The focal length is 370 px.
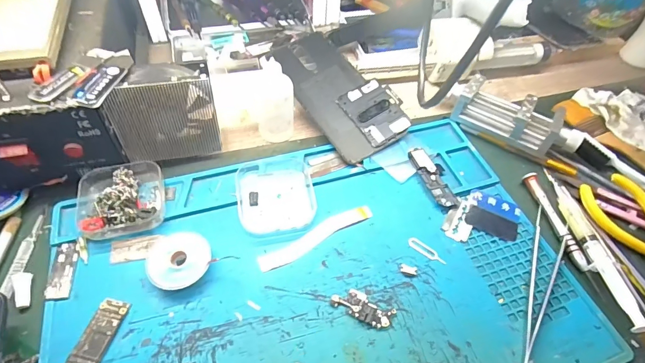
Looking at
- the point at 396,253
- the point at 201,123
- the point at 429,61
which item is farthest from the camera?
the point at 429,61

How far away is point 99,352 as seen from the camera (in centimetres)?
23.9

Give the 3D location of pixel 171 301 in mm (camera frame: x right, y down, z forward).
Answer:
(-109, 86, 266)

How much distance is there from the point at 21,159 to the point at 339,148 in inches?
9.99

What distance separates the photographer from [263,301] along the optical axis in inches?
10.59

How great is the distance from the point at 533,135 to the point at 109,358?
39.6cm

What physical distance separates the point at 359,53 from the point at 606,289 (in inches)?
13.49

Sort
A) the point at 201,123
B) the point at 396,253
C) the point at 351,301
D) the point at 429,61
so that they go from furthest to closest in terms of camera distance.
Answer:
1. the point at 429,61
2. the point at 201,123
3. the point at 396,253
4. the point at 351,301

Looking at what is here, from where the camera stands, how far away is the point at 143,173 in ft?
1.056

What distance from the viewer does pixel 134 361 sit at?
0.788ft

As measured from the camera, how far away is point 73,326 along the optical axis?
0.250 meters

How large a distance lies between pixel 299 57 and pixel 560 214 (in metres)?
0.293

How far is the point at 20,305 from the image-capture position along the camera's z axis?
25.6 cm

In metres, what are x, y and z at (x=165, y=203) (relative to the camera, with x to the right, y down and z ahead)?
(-0.130, 0.018, 0.307)

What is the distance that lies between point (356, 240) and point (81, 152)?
227 mm

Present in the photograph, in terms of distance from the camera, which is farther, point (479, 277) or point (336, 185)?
point (336, 185)

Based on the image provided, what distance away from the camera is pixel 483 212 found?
0.323 m

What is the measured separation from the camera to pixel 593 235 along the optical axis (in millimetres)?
303

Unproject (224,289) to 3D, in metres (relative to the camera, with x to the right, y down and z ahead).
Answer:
(-0.072, 0.080, 0.274)

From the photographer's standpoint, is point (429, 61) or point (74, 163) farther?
point (429, 61)

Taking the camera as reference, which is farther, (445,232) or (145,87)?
(445,232)

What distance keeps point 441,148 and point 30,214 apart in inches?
14.28

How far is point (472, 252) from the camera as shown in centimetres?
30.1
